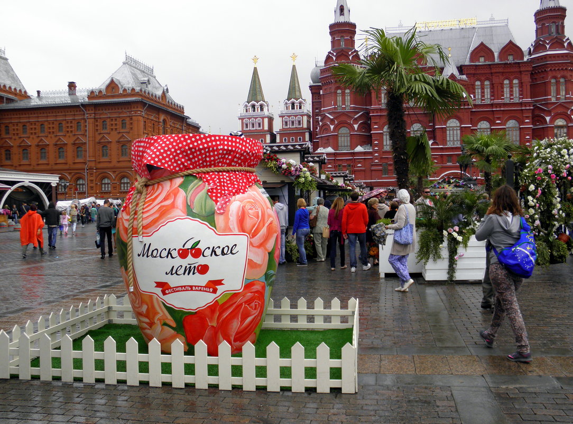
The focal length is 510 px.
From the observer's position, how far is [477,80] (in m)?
66.2

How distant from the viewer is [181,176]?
4637 mm

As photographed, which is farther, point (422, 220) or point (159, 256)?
point (422, 220)

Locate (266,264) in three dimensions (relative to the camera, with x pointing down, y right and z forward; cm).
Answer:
(50, -19, 484)

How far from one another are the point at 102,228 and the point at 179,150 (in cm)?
1091

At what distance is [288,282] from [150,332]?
5.29 meters

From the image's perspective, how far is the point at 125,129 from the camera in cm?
5369

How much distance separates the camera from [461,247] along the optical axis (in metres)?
9.37

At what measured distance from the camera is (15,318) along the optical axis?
6875 millimetres

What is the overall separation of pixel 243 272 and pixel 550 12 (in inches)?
2850

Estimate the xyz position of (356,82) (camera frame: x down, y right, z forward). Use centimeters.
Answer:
(-326, 175, 1284)

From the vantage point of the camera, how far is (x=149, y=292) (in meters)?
4.58

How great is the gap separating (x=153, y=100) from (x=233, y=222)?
53.4m

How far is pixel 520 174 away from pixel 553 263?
1902mm

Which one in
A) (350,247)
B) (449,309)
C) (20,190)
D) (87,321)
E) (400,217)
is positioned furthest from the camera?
(20,190)

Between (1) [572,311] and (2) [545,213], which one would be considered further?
(2) [545,213]

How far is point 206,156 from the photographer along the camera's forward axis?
4711mm

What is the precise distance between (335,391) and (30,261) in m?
12.6

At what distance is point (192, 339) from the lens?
461 centimetres

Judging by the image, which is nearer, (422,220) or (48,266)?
(422,220)

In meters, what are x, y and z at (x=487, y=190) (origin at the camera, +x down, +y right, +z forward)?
(-0.85, 7.85, 19.92)

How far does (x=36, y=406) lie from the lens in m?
3.87

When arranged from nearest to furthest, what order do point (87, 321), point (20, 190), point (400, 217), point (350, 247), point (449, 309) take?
point (87, 321), point (449, 309), point (400, 217), point (350, 247), point (20, 190)
